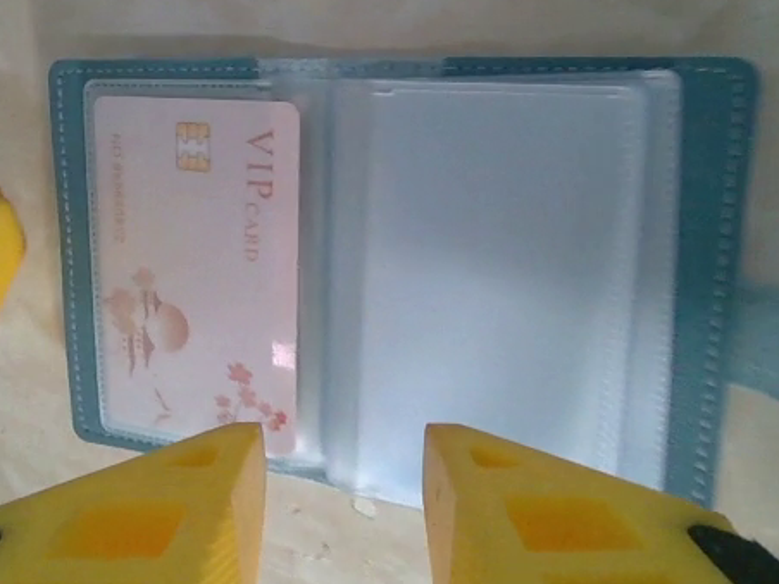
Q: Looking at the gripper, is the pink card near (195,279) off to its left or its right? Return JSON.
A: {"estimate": "left"}
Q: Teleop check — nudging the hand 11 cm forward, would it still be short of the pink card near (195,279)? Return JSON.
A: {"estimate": false}
